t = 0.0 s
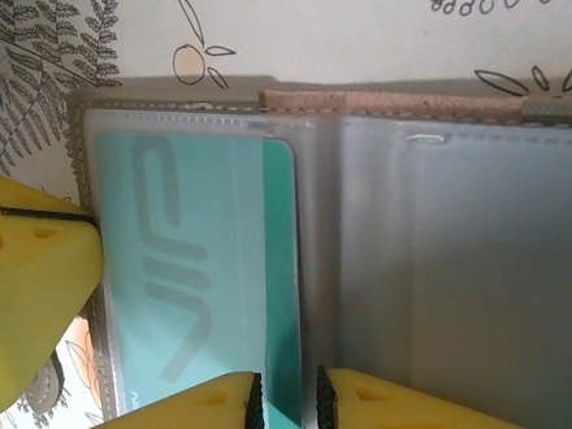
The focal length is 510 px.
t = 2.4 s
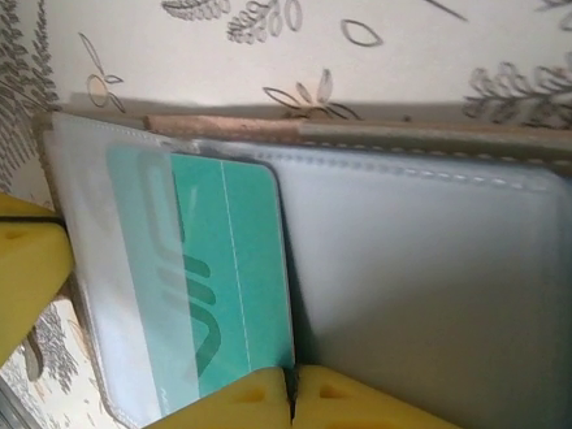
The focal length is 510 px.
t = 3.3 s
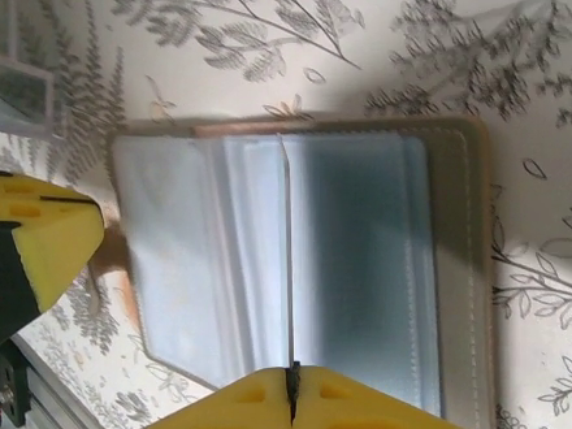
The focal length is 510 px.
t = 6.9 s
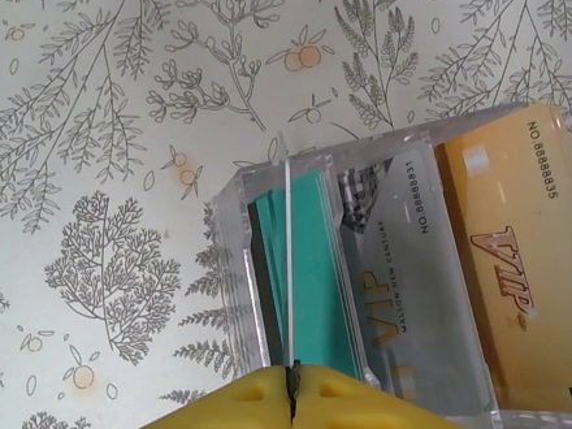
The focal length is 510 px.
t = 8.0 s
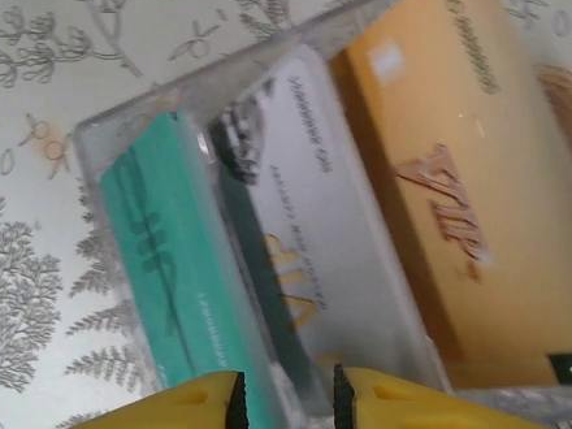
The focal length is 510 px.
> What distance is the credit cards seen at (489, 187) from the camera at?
0.110 m
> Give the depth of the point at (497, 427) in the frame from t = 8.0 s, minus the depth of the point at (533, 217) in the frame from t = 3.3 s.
-0.041 m
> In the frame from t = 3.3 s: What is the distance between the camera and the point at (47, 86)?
0.225 m
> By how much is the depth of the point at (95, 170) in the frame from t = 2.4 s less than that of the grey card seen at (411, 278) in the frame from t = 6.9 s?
0.043 m
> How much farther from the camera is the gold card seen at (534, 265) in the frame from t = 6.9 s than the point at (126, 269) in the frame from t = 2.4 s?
0.029 m
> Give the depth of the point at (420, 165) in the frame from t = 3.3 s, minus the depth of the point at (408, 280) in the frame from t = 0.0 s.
0.040 m
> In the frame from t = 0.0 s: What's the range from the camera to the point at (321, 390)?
0.087 m
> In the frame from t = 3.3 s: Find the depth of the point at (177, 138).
0.178 m
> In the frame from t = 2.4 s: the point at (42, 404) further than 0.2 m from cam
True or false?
true
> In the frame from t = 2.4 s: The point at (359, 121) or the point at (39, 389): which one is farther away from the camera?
the point at (39, 389)
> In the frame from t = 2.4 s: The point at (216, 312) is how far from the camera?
0.104 m
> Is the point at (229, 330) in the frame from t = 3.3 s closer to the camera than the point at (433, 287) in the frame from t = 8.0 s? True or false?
false
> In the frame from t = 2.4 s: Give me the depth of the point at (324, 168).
0.077 m
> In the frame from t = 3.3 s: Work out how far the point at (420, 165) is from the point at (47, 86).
0.180 m
